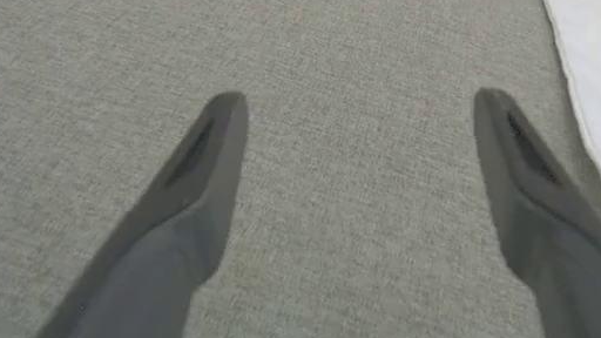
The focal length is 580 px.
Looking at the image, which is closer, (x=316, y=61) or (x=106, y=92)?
(x=106, y=92)

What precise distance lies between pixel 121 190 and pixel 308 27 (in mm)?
114

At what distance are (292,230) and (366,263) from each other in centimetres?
2.5

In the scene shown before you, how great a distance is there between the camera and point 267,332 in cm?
16.7

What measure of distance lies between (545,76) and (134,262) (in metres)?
0.225

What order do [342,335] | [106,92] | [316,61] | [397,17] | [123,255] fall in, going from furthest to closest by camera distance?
[397,17] → [316,61] → [106,92] → [342,335] → [123,255]

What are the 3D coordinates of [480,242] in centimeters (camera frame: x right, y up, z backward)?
(5.9, -2.4, -19.1)

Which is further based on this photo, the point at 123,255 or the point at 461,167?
the point at 461,167

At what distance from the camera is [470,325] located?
17.3 centimetres

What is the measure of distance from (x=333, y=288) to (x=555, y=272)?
95mm

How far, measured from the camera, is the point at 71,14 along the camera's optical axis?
24.7cm

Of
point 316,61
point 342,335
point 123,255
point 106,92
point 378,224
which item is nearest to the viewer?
point 123,255

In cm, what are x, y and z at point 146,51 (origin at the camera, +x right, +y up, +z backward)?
(-6.3, 4.8, -23.5)

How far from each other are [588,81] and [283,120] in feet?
0.473

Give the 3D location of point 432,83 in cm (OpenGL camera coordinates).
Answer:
(5.6, 3.6, -24.1)

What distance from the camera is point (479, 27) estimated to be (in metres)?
0.275

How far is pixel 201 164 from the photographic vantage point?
3.79 inches

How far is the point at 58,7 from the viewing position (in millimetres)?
250

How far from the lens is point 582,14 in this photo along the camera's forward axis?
0.980 ft

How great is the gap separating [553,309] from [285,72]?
0.166m

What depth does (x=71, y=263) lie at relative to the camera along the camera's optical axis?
0.573ft

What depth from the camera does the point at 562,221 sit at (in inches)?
3.52

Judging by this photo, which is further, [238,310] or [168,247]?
[238,310]
